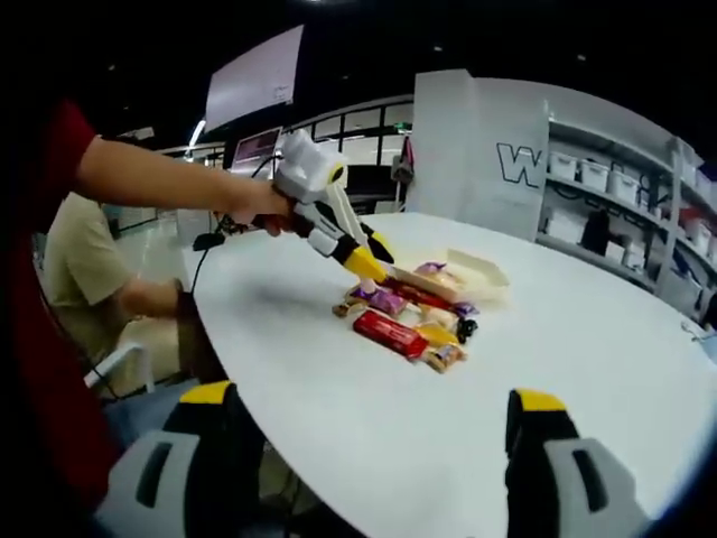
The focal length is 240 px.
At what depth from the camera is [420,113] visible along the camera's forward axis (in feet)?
7.27

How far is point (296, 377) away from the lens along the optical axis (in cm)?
18.9

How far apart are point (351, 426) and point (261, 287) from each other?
26.5 cm

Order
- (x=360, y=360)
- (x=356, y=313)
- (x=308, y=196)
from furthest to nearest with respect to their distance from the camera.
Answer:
1. (x=356, y=313)
2. (x=308, y=196)
3. (x=360, y=360)

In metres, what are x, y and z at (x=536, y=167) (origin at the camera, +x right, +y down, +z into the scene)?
(1.775, -1.236, 1.838)

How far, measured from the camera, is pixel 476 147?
6.894 ft

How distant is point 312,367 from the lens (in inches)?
8.02

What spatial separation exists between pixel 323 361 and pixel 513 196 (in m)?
1.22

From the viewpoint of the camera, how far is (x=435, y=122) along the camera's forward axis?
217.6 cm

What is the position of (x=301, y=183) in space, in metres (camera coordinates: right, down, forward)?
(-0.076, -0.109, 0.234)

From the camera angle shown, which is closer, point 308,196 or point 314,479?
point 314,479

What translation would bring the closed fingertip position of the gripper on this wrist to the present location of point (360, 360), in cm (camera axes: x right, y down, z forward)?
(-2.2, 2.0, 9.0)

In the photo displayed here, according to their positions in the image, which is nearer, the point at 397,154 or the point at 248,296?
the point at 248,296

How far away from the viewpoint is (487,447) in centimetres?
12.7

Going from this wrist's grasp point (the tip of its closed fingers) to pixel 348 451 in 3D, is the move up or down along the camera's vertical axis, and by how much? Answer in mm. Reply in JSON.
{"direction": "down", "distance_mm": 60}

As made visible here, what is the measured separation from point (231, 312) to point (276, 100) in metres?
0.68

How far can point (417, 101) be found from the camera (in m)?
2.17

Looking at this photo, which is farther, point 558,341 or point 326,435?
point 558,341

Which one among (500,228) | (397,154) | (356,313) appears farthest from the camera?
(397,154)

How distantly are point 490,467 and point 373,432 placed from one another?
0.303 ft

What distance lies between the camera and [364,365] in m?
0.21

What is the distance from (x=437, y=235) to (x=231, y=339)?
0.70 meters

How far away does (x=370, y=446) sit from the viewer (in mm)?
134

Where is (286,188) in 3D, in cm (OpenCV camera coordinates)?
(-9.7, -10.8, 24.2)

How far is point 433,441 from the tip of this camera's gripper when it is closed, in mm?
70

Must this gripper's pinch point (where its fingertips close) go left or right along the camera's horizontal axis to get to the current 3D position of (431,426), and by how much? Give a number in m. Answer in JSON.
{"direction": "right", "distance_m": 0.035}

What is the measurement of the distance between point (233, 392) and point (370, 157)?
4017 mm
